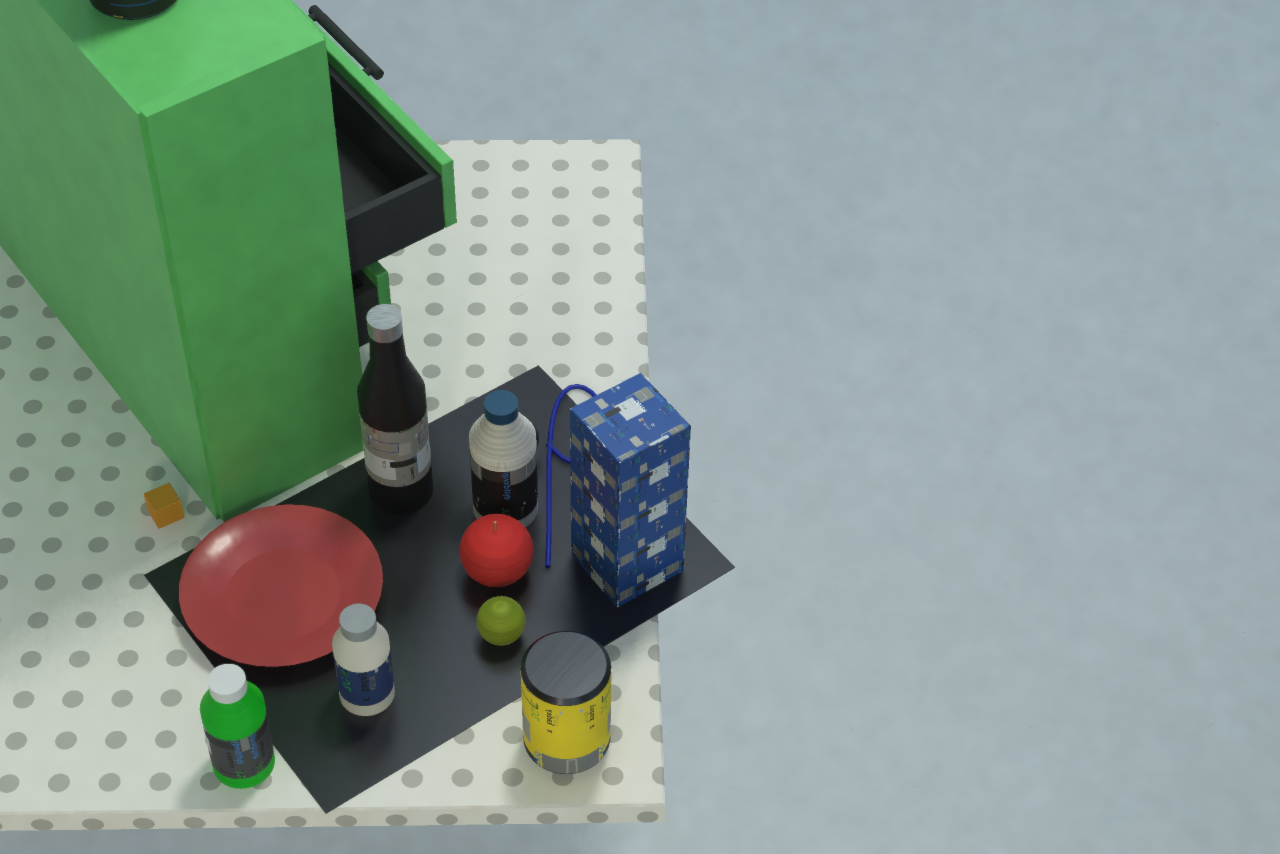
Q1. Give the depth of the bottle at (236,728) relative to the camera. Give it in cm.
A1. Its depth is about 184 cm.

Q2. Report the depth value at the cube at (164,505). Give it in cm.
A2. The cube at (164,505) sits about 207 cm away.

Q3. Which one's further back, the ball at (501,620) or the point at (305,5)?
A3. I'd go with the point at (305,5).

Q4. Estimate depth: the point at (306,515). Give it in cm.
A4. The depth is 207 cm.

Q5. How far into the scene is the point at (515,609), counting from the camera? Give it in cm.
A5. Estimated at 198 cm.

